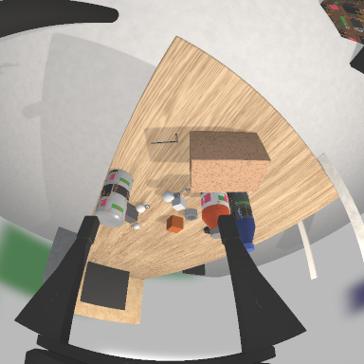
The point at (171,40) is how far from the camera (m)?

approx. 0.695 metres

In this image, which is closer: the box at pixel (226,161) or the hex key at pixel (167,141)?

the box

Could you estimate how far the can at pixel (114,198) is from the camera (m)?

approx. 0.330 metres

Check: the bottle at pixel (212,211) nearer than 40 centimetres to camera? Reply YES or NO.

YES

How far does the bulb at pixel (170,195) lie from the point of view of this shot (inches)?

approx. 16.9 inches

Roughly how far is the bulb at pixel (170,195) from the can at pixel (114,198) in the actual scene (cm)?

approx. 14.6 centimetres

